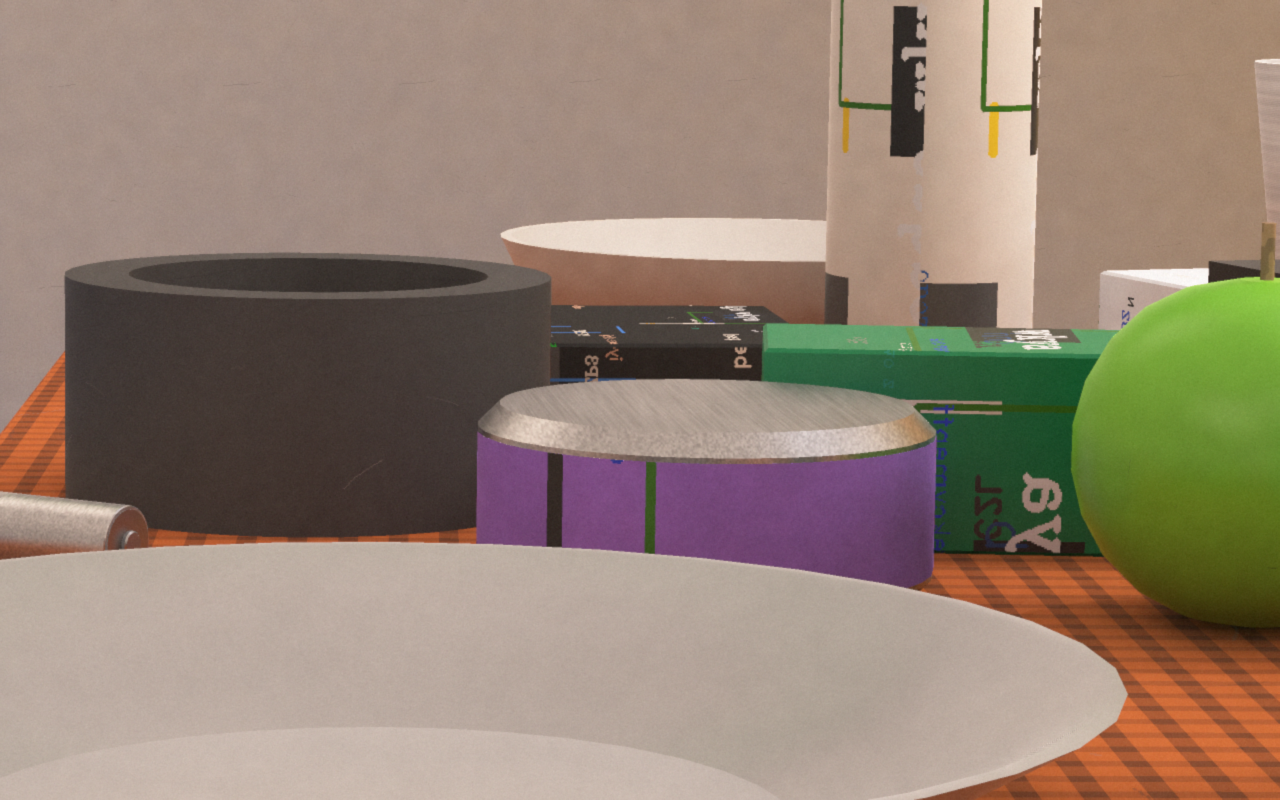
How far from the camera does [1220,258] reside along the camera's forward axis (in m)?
4.124

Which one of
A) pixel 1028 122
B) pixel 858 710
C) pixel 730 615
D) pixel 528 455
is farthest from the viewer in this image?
pixel 1028 122

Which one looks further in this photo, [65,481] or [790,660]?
[65,481]

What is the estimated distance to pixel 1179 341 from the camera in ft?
2.185

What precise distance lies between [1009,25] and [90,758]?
18.11 inches

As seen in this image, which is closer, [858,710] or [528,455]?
[858,710]

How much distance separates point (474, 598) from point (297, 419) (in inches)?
6.79

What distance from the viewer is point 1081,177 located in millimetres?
4017

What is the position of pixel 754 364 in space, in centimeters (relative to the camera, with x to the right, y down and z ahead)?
(2.6, -0.8, 86.8)

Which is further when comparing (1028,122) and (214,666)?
(1028,122)

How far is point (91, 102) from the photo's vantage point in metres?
3.448

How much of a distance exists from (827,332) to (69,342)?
0.157 m

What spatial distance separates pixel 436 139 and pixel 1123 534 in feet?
9.785

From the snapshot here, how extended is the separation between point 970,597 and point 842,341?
78 millimetres

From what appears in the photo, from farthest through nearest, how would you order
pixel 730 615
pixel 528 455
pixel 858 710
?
pixel 528 455, pixel 730 615, pixel 858 710

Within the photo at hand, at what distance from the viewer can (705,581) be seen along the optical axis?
59.3 cm

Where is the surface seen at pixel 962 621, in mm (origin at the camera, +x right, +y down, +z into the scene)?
(47, 32, 558)

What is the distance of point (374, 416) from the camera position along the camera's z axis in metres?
0.766

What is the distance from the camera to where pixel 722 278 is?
101.1 centimetres

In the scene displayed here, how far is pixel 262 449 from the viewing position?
76.4 cm

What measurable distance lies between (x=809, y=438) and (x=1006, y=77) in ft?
0.972

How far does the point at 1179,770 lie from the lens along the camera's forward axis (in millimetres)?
570

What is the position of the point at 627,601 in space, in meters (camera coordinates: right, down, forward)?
(-0.002, 0.031, 0.593)
